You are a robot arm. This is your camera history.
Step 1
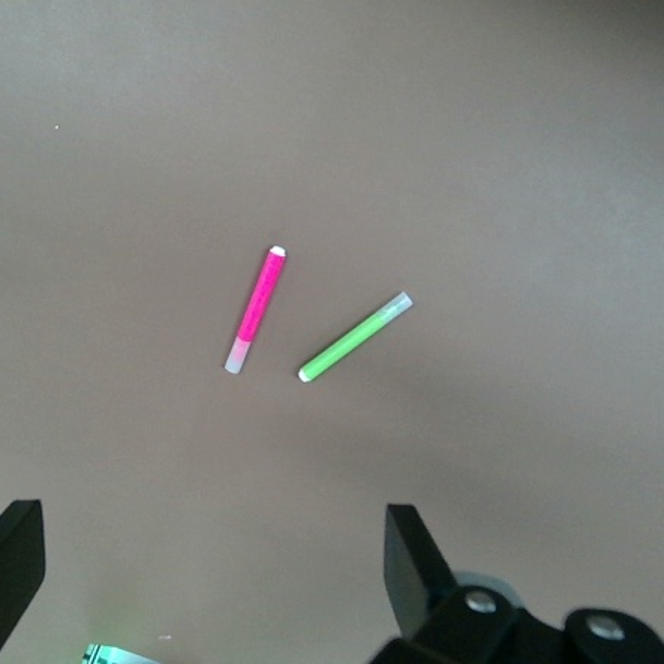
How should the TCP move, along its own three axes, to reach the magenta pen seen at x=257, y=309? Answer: The move is 0.012 m right, 0.010 m up and 0.403 m forward.
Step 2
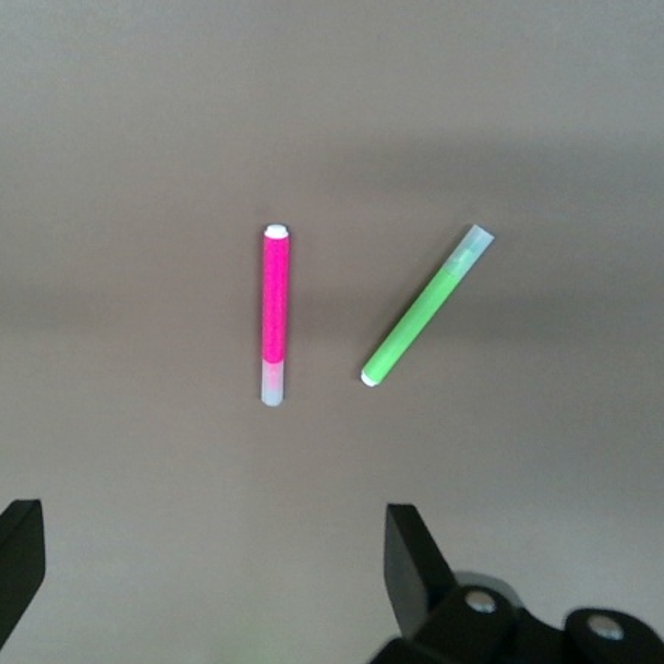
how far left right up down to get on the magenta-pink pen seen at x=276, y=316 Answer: Adjust 0.024 m right and 0.026 m up.
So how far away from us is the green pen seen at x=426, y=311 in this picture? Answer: That's 0.389 m.
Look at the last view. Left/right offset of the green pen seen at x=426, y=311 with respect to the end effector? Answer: That's 0.124 m right.
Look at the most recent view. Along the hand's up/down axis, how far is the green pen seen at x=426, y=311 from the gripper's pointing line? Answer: Shift 0.030 m up to line up.
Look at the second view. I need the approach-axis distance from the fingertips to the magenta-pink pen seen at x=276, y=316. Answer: 0.233 m forward.
